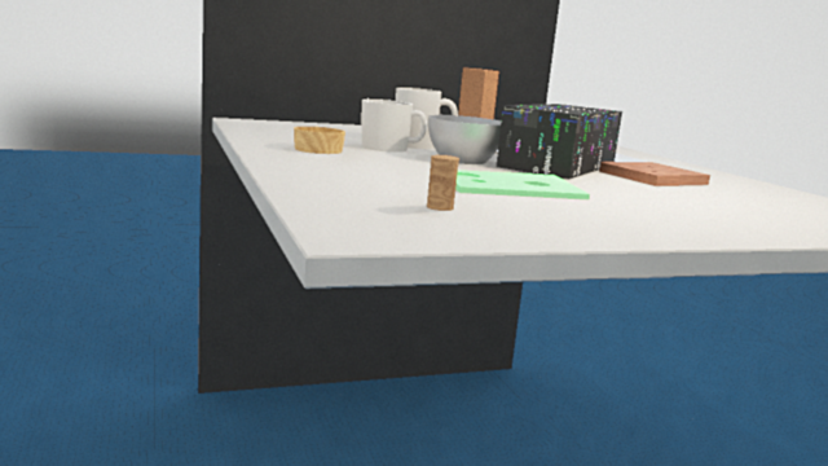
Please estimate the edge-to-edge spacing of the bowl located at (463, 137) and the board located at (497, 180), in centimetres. 9.8cm.
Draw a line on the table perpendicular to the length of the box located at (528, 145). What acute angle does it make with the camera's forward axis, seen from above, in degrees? 59°.
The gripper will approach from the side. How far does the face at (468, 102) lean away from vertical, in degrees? 0°.
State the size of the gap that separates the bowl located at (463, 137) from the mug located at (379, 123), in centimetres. 2.0cm.
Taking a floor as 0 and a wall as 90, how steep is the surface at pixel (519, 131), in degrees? 90°.
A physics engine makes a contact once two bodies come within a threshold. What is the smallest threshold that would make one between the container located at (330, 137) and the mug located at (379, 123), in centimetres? 5.7cm.
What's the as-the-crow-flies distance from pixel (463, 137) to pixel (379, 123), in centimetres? 16.6cm.
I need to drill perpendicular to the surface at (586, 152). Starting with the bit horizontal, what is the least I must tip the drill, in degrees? 0°.
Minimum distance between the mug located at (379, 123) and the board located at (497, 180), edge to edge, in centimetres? 21.0cm.
